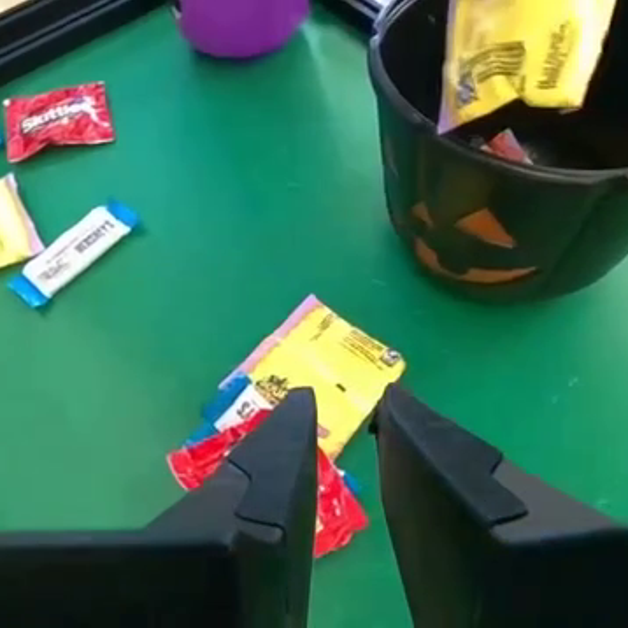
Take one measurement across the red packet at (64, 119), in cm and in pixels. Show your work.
True span: about 8.3 cm
Endpoints: (8, 131), (109, 111)
Span in the image = sqrt((109 - 8)^2 + (131 - 111)^2) = 103 px
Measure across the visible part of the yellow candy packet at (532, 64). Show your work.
True span: about 5.8 cm
Endpoints: (444, 64), (595, 64)
Span in the image = 595 - 444 = 151 px
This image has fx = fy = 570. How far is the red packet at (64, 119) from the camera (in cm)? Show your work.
Distance from the camera = focal length * true span / span in the image = 570 * 8.3 / 103 = 45.9 cm
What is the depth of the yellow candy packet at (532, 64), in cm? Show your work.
Distance from the camera = focal length * true span / span in the image = 570 * 5.8 / 151 = 21.9 cm
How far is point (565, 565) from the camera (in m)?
0.045
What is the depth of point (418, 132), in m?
0.245
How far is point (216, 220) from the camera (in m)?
0.402
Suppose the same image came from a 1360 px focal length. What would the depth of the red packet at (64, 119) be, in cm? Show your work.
Distance from the camera = focal length * true span / span in the image = 1360 * 8.3 / 103 = 109.6 cm
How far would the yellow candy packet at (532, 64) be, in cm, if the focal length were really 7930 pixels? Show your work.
Distance from the camera = focal length * true span / span in the image = 7930 * 5.8 / 151 = 304.6 cm
